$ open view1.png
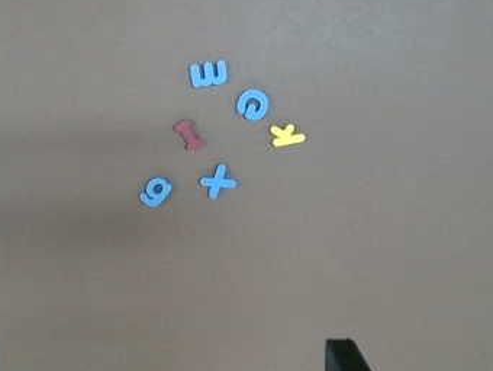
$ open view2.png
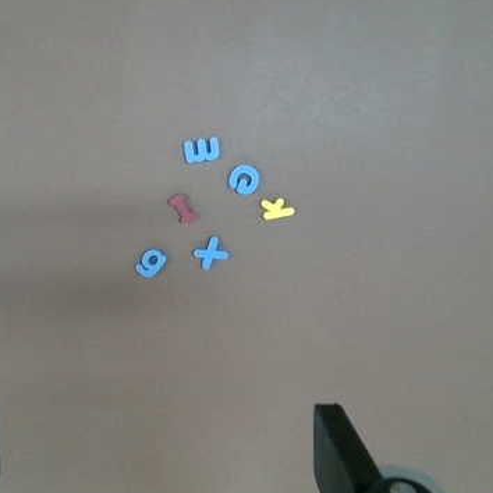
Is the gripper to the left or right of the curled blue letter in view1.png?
right
